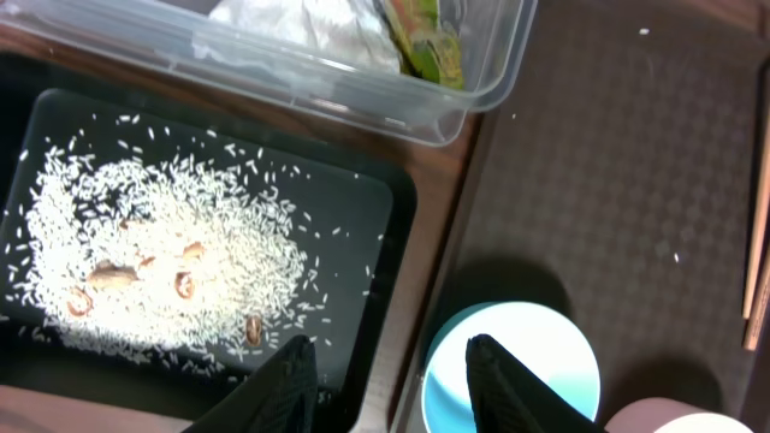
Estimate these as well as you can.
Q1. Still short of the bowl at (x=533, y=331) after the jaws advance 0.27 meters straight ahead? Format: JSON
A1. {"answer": false}

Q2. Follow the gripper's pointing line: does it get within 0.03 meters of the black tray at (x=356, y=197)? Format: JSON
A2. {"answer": false}

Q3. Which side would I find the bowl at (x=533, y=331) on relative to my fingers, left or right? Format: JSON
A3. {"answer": "right"}

